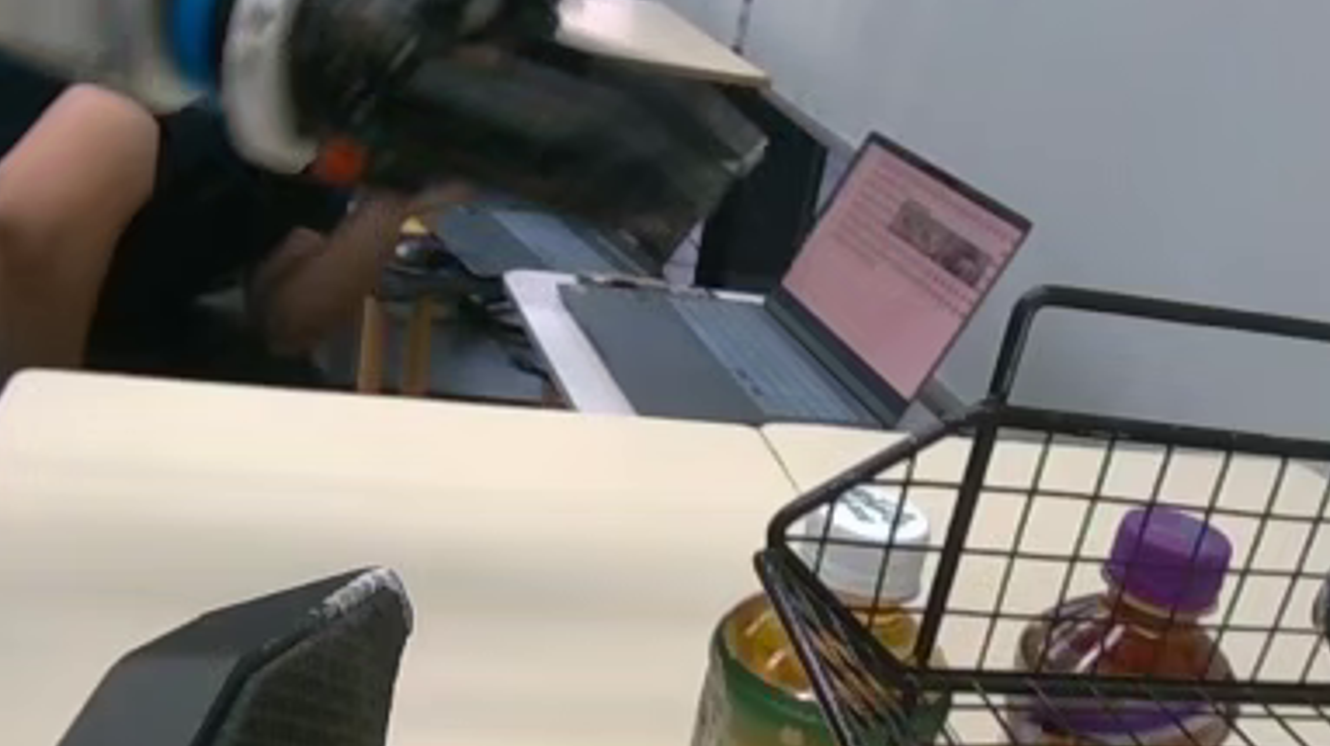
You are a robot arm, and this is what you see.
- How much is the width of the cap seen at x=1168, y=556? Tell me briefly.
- The width of the cap seen at x=1168, y=556 is 2.9 cm.
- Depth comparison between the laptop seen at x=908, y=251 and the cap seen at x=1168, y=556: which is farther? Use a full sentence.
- Between the laptop seen at x=908, y=251 and the cap seen at x=1168, y=556, the one lying at greater depth is the laptop.
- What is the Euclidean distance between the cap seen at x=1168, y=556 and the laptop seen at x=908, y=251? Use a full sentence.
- The actual distance between the cap seen at x=1168, y=556 and the laptop seen at x=908, y=251 is close to 93.0 cm.
